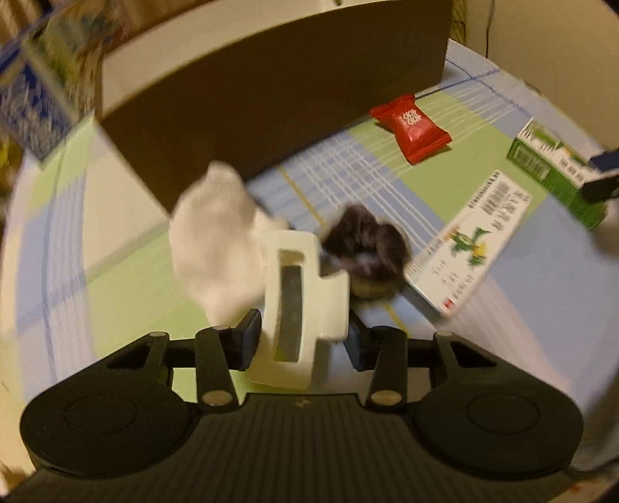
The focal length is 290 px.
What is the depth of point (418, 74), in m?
0.252
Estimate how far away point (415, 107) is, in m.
0.224
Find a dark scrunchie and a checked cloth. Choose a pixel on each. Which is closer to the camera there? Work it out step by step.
Dark scrunchie: pixel (368, 240), depth ≈ 16.3 cm
Checked cloth: pixel (128, 271), depth ≈ 21.3 cm
Comparison: 16.3 < 21.3
Answer: dark scrunchie
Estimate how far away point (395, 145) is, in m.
0.241
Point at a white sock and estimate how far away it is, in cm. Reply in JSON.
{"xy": [215, 240], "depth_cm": 16.9}
